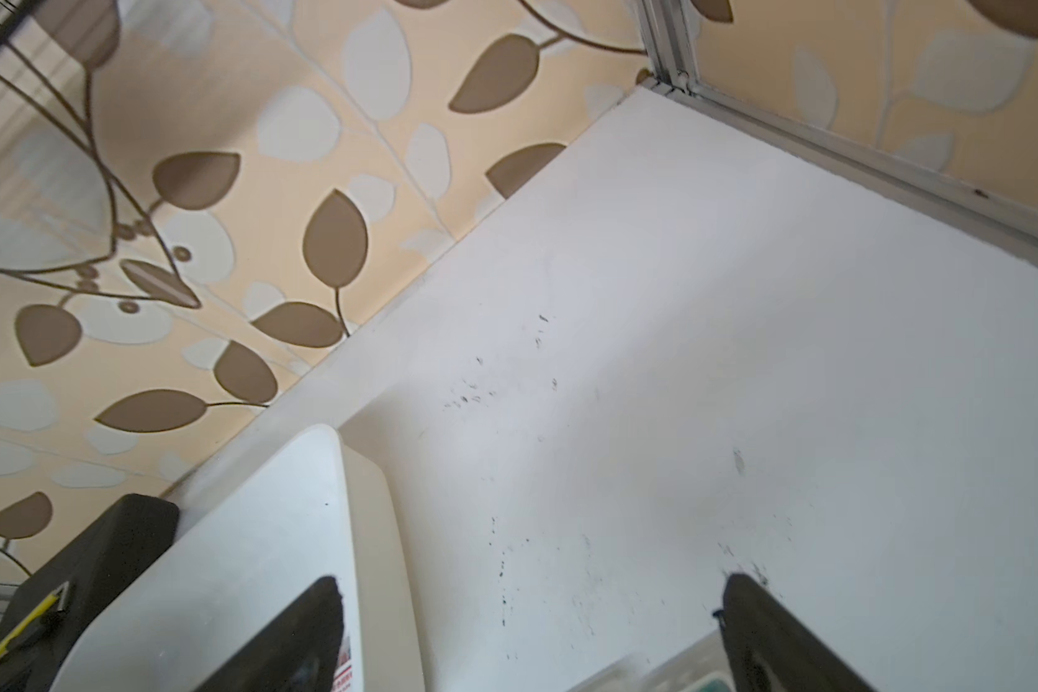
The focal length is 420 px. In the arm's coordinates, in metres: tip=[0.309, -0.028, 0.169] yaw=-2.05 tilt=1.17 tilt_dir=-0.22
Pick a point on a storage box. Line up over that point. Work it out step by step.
Storage box: at (270, 528)
Going straight down, the gripper lands at: (697, 656)
Gap right in the picture ~ -0.342 m
Gap up in the picture ~ 0.094 m
Picture right, in the arm's axes = (cos(yaw), sin(yaw)) = (cos(-2.05), sin(-2.05)) = (-0.461, -0.887)
Picture up, in the arm's axes = (-sin(yaw), cos(yaw)) = (0.887, -0.461)
Move = gap right * picture right + gap up * picture up = -0.342 * (-0.461, -0.887) + 0.094 * (0.887, -0.461) = (0.241, 0.260) m
Goal = tip + move = (0.309, -0.028) + (0.241, 0.260) = (0.550, 0.232) m
Length of the move = sqrt(0.241**2 + 0.260**2) = 0.355 m
Already lined up (within 0.02 m)? 0.355 >= 0.02, so no
